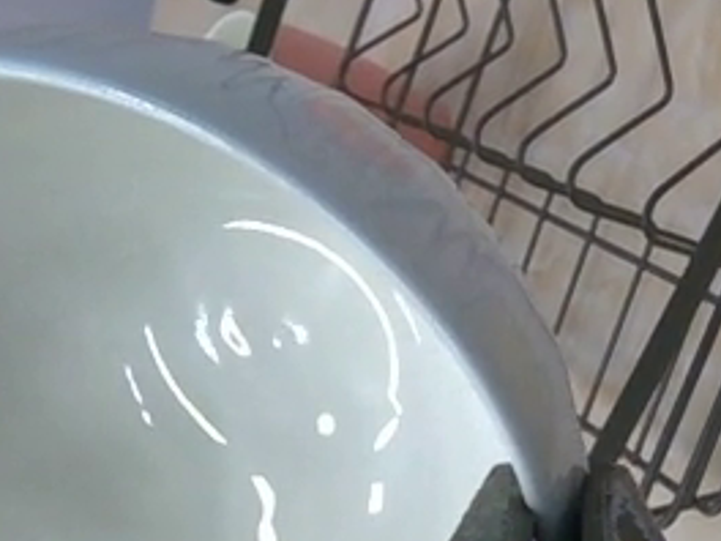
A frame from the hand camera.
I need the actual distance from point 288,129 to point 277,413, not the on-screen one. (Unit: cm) 6.8 cm.
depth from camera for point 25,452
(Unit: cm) 18.7 cm.
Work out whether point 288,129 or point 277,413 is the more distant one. Point 277,413.
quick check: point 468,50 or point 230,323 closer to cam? Point 230,323.
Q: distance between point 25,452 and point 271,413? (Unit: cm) 3.7 cm.
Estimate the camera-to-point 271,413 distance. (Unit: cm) 18.2 cm.
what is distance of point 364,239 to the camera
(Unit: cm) 11.7 cm.
